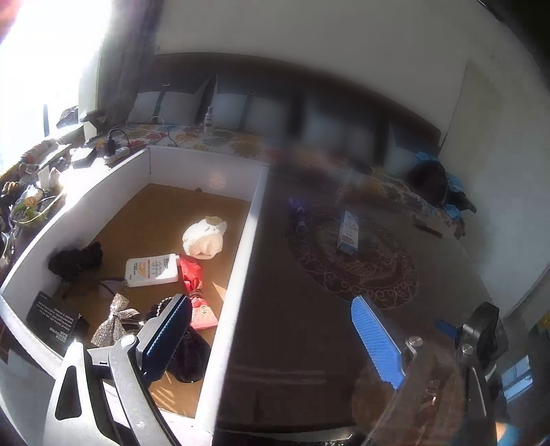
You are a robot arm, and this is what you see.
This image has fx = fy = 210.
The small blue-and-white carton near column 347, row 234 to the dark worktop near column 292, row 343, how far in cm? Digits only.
28.4
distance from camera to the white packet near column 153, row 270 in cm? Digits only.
28.1
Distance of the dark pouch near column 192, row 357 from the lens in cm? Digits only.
18.8
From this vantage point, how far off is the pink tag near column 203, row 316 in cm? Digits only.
25.7
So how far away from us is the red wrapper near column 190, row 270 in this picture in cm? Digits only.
29.6
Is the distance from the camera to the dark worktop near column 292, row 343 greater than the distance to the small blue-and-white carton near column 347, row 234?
no
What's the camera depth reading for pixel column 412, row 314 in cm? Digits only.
34.2
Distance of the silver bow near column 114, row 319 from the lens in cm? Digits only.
18.2
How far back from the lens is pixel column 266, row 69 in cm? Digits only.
116.1
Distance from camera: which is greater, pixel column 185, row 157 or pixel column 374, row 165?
pixel column 374, row 165
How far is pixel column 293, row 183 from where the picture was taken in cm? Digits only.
65.0
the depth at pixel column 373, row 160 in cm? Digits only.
142.1
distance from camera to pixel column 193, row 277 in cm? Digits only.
28.9
